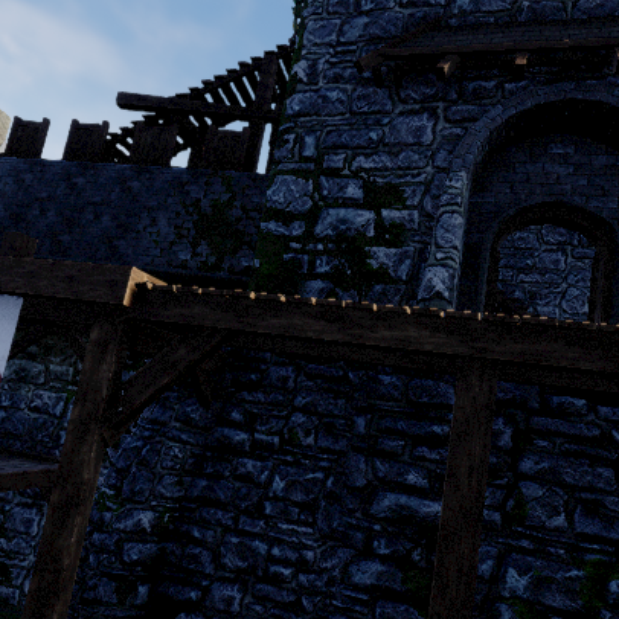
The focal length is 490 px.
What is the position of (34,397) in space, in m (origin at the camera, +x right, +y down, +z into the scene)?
(-6.48, 2.14, 12.04)

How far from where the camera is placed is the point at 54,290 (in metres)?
5.77

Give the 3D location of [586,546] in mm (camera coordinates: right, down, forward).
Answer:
(3333, 2847, 5429)

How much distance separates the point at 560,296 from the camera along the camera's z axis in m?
14.2

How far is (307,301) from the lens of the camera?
4.85 m

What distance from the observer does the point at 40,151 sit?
14451mm

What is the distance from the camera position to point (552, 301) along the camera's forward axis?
14.3 m

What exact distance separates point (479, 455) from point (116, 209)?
10.7 m

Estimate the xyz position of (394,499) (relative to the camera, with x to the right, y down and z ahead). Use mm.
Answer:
(1139, 2512, 6199)

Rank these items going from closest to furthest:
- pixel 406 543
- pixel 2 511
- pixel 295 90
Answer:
pixel 406 543 < pixel 295 90 < pixel 2 511

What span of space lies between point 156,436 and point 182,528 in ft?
4.45

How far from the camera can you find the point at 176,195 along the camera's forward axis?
11857mm

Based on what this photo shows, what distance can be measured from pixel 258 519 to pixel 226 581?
876 millimetres

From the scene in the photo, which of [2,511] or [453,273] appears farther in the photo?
[2,511]

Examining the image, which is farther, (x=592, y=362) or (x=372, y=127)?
(x=372, y=127)

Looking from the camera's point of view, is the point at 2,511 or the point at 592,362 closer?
the point at 592,362

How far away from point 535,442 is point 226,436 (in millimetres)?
4337

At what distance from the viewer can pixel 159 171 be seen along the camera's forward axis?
1214 cm

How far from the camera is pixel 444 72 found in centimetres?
735

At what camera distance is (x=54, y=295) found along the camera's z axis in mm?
5754

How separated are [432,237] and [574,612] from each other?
528cm

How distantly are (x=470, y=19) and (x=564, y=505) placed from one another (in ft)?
25.7

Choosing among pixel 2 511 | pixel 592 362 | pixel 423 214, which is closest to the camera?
pixel 592 362
